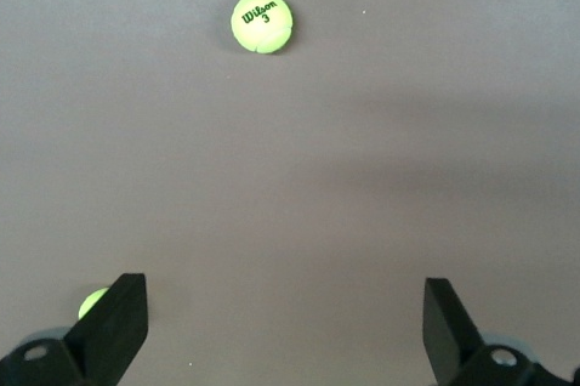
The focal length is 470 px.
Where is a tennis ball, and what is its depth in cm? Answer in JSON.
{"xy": [261, 18], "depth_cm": 50.9}
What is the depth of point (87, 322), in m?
0.119
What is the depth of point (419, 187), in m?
0.616
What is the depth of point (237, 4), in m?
0.525
